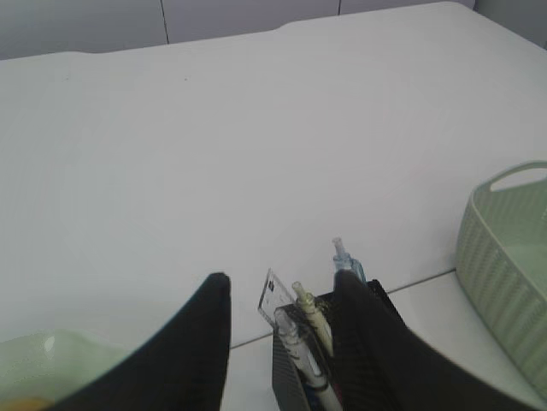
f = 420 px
depth at the spot at (411, 97) (centimeters) ... 63.1
camera proximity the spot at (39, 76) vs the basket at (504, 258) ... basket at (504, 258)
foreground pick, the spot at (292, 187) vs the spot at (190, 288) ... spot at (190, 288)
camera depth of the spot at (302, 240) (centimeters) ... 42.6
camera range to the spot at (55, 33) (centimeters) ... 79.4
